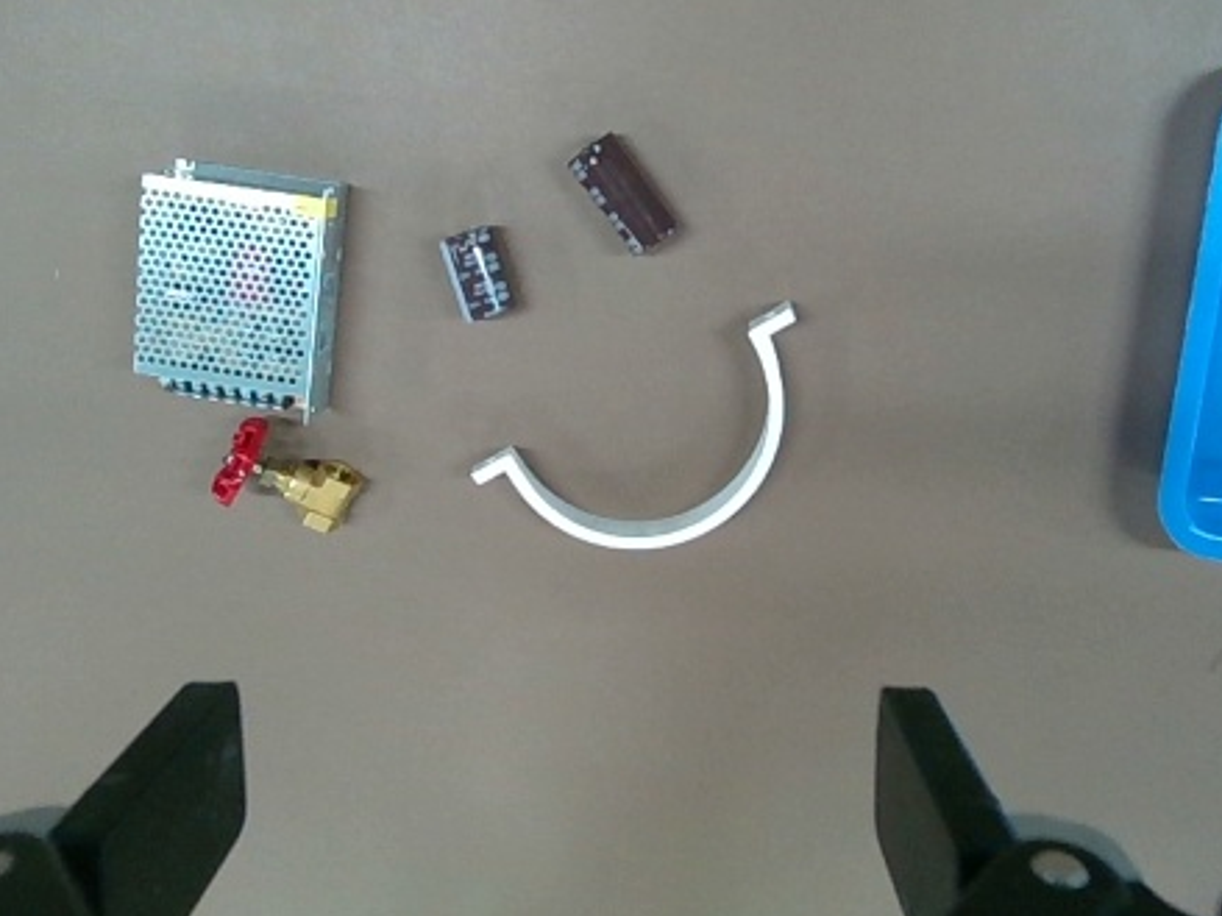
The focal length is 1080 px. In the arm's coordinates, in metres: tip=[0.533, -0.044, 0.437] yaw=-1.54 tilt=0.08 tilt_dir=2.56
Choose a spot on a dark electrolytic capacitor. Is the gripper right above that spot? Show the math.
Dark electrolytic capacitor: pixel (608, 171)
Going straight down, the gripper lands at: (647, 325)
Error right in the image ≈ -0.019 m
Error up in the image ≈ 0.086 m
Image right, in the arm's axes = (cos(yaw), sin(yaw)) = (cos(-1.54), sin(-1.54)) = (0.031, -1.000)
Image up, in the arm's axes = (-sin(yaw), cos(yaw)) = (1.000, 0.031)
Move = error right × image right + error up × image up = -0.019 × (0.031, -1.000) + 0.086 × (1.000, 0.031) = (0.085, 0.022) m
Target = tip + move = (0.533, -0.044) + (0.085, 0.022) = (0.618, -0.022) m
Length of the move = √(0.085² + 0.022²) = 0.088 m
Lined up (within 0.02 m)? 0.088 ≥ 0.02, so no
